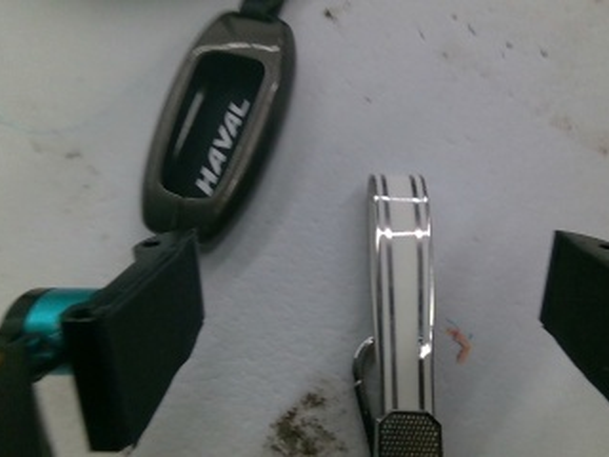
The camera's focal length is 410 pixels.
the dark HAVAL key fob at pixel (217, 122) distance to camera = 14.0 cm
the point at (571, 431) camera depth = 11.9 cm
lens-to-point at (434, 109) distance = 15.4 cm
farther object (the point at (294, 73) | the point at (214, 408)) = the point at (294, 73)
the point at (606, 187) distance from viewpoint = 14.1 cm
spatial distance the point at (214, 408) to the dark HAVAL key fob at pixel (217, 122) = 9.1 cm
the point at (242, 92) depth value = 14.3 cm
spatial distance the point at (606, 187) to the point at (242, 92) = 13.4 cm
